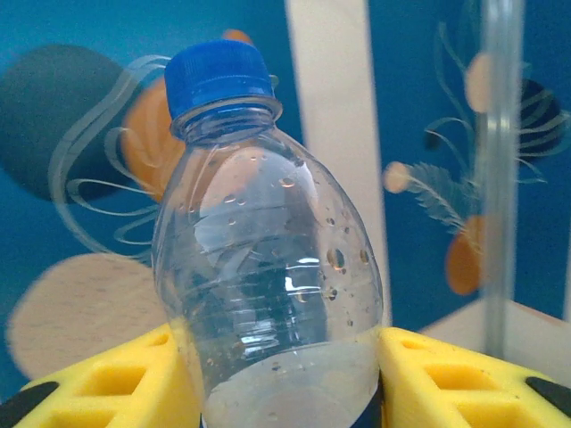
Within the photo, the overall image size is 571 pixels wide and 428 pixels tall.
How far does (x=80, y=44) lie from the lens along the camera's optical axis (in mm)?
354

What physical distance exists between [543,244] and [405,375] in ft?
2.375

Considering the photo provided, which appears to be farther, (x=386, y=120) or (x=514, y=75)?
(x=514, y=75)

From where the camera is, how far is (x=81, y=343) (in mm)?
401

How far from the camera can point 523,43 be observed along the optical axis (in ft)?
1.911

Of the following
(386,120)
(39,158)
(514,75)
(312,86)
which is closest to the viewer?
(39,158)

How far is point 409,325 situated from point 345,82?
0.448 m

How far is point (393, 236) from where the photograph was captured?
59.0cm

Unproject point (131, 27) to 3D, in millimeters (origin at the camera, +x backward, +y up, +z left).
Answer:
(-371, 199, 165)

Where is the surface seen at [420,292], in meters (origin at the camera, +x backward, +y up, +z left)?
(-0.647, -0.145, -0.249)

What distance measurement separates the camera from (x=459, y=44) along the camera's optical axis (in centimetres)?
58.3

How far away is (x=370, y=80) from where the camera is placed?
516 mm

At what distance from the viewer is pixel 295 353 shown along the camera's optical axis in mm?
71

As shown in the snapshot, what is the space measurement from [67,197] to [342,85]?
0.375m

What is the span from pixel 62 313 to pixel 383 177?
470mm

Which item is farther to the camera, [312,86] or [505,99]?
[505,99]

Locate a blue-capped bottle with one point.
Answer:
[268,267]

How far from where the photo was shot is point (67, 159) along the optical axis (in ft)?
1.197
